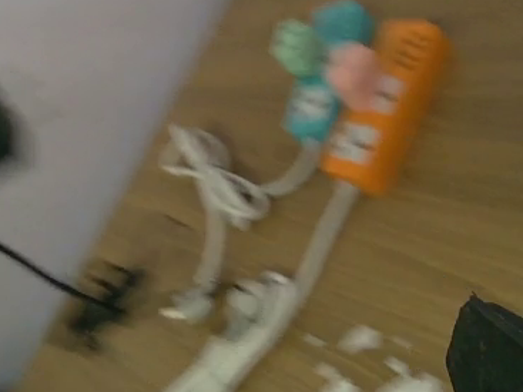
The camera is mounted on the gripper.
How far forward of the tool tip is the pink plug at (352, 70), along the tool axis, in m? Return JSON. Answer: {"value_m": 0.371}
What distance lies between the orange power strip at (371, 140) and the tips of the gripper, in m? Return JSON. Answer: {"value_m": 0.398}
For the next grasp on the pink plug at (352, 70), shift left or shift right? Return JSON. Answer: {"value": "right"}
